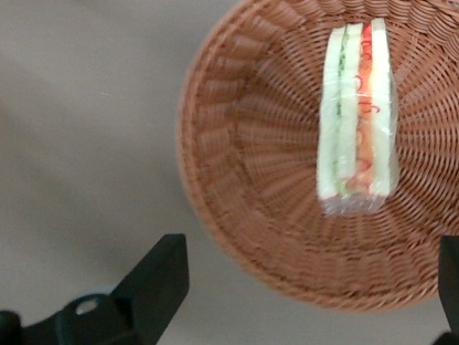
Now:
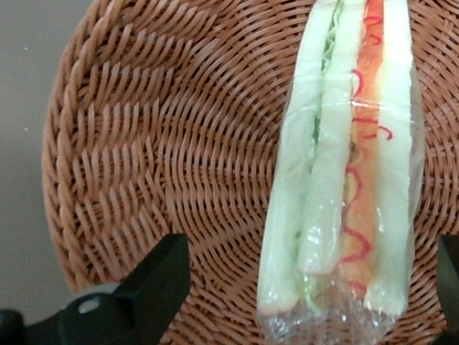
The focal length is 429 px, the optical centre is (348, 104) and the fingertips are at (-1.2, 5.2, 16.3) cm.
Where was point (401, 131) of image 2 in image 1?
[384, 107]
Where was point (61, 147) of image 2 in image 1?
[190, 132]
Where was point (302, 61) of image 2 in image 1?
[327, 72]
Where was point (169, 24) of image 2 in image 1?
[242, 53]
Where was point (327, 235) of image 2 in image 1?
[349, 161]
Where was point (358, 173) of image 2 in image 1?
[362, 130]
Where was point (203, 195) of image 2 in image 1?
[268, 157]
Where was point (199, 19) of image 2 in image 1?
[259, 48]
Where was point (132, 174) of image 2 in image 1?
[224, 147]
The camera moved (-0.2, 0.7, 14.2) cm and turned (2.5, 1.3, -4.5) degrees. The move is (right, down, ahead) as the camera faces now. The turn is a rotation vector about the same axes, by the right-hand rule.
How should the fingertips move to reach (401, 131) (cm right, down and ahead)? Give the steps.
In image 1: (384, 107)
Lens distortion: small
Corrected for the turn = (384, 107) rotated by (-2.5, -1.3, 4.5) degrees = (373, 128)
Shift in x = 373 − 401 = -28 px
Pixels from centre = 373 − 348 = 25 px
Depth = (focal length × move right − pixels from centre × move ahead) / shift = (429 × (-0.2) − 25 × 14.2) / (-28) = (-85.8 − 355) / (-28) = -440.8 / (-28) = 15.7 cm
Right of the camera = (x − centre x) × depth / focal length = (401 − 348) × 15.7 / 429 = 1.9 cm
Down from the camera = (y − centre y) × depth / focal length = (131 − 104) × 15.7 / 429 = 1.0 cm
From the fingertips = (right, down, depth) − fingertips = (1.9, 1.0, 15.7) − (-1.2, 5.2, 16.3) = (3.1, -4.2, -0.6) cm
Would the fingertips close on that exact spot? no
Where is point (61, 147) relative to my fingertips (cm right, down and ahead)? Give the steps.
In image 1: (190, 132)
Lens distortion: small
Corrected for the turn = (190, 132) rotated by (-2.5, -1.3, 4.5) degrees = (176, 138)
Shift in x = 176 − 61 = 115 px
Pixels from centre = 176 − 348 = -172 px
Depth = (focal length × move right − pixels from centre × move ahead) / shift = (429 × (-0.2) − (-172) × 14.2) / 115 = (-85.8 − (-2442.4)) / 115 = 2356.6 / 115 = 20.5 cm
Right of the camera ≈ -13.9 cm
Down from the camera ≈ 2.1 cm
From the fingertips = (right, down, depth) − fingertips = (-13.9, 2.1, 20.5) − (-1.2, 5.2, 16.3) = (-12.7, -3.1, 4.2) cm
Would the fingertips close on that exact spot? no
